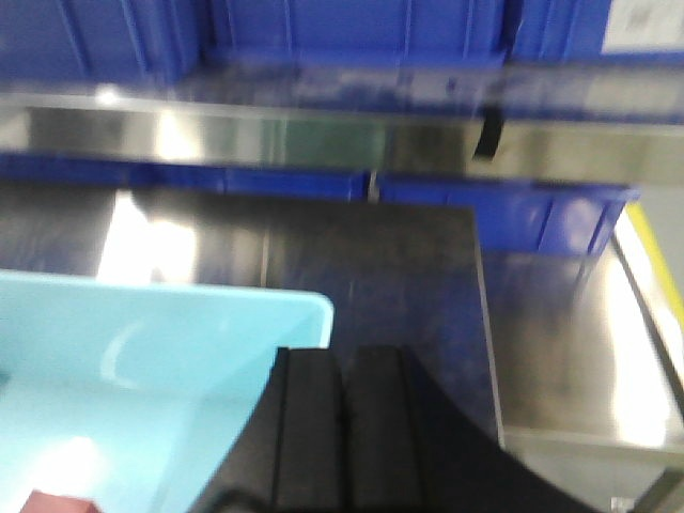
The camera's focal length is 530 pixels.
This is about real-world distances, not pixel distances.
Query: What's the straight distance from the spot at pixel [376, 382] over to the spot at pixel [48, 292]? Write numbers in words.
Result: Twenty-eight centimetres.
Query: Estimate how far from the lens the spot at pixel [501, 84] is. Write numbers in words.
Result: Fifty-four centimetres.
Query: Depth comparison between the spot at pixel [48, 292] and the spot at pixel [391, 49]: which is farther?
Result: The spot at pixel [391, 49].
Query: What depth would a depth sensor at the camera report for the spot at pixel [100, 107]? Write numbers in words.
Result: Forty-nine centimetres.
